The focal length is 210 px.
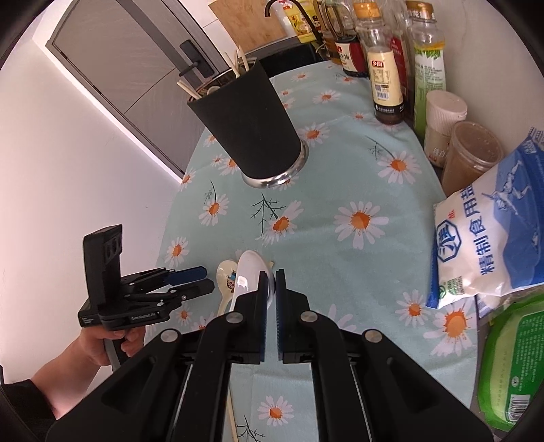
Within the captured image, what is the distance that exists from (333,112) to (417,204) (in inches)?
9.25

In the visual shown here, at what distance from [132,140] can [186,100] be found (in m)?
0.609

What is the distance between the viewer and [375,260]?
0.194 metres

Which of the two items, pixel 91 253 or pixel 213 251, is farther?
pixel 213 251

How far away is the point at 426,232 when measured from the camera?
177 millimetres

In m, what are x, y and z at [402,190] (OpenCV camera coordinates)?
(0.159, -0.042, 0.211)

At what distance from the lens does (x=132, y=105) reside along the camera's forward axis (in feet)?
3.411

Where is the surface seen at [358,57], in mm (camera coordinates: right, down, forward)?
(195, -370, 315)

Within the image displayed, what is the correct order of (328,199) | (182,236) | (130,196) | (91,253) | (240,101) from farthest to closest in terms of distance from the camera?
(130,196) > (182,236) > (328,199) > (240,101) > (91,253)

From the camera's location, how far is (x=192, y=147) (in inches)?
56.69

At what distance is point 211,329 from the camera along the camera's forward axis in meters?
0.069

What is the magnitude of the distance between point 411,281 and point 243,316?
0.175 m

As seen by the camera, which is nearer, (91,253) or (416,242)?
(91,253)

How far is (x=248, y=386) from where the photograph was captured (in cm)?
18.2

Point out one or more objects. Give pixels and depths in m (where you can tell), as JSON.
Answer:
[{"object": "plain white spoon", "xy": [248, 272]}, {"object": "black utensil holder", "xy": [251, 125], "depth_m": 0.229}, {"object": "daisy tablecloth", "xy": [357, 177], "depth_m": 0.249}]

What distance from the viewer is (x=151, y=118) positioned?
116.7 centimetres

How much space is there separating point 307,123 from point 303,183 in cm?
14.5

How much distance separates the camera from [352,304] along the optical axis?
18.5 centimetres
